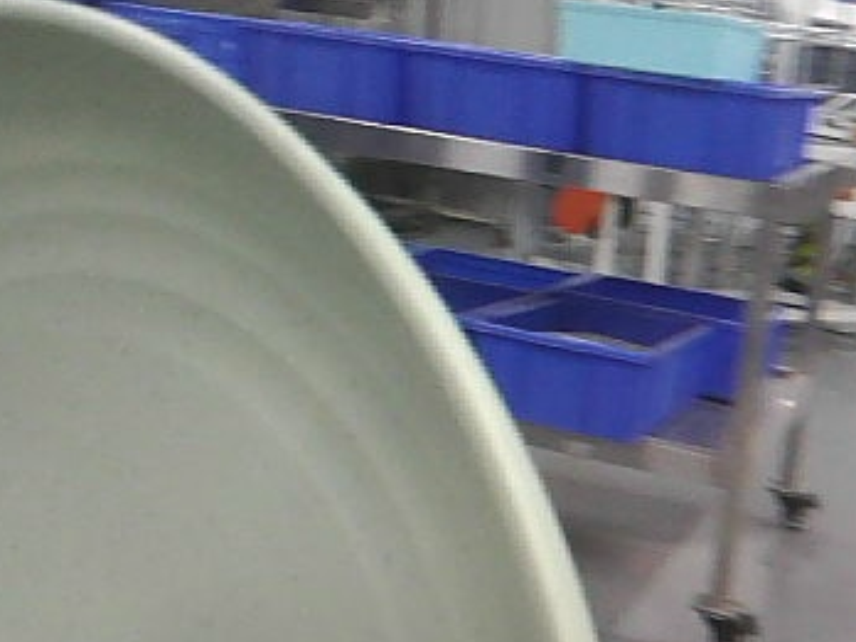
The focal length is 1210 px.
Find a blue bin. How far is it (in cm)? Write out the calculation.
Position in the image: (719, 129)
Opposite edges: (692, 171), (701, 83)
Span in pixels = sqrt((701 - 692)^2 + (171 - 83)^2) = 88 px
Actual span ≈ 11.3 cm
Distance = focal length * actual span / span in pixels = 1210 * 11.3 / 88 = 155.4 cm
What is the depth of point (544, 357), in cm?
170.3
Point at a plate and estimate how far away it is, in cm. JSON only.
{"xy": [183, 485], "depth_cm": 16.0}
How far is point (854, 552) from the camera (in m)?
3.092
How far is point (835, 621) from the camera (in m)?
2.724
